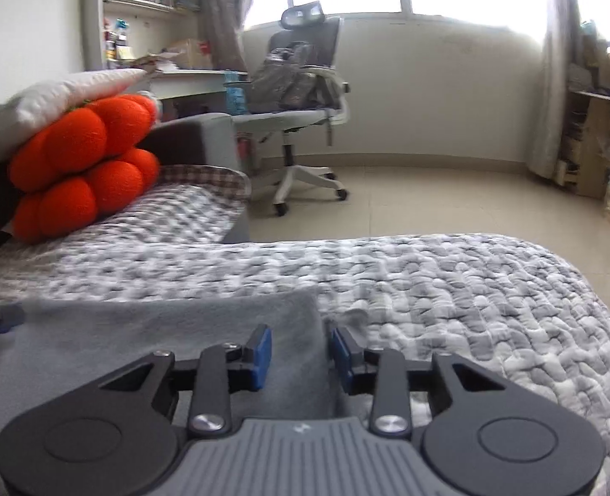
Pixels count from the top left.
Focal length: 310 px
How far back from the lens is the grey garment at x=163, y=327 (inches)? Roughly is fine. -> Estimated at 7 in.
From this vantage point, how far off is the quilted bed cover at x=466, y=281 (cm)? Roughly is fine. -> 23 cm or so.
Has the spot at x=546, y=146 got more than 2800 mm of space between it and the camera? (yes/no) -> no
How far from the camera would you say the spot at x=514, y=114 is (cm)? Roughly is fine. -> 169 cm from the camera.
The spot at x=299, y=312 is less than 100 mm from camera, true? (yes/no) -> no
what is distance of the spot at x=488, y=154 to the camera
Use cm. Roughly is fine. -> Somewhere near 188 cm.
